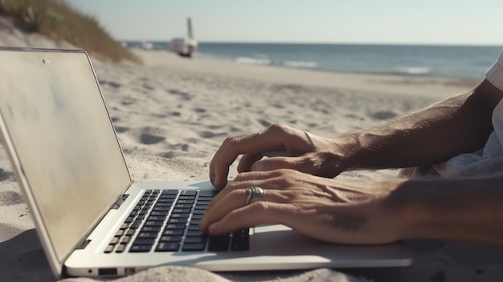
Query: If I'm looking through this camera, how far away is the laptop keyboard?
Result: 715 millimetres from the camera.
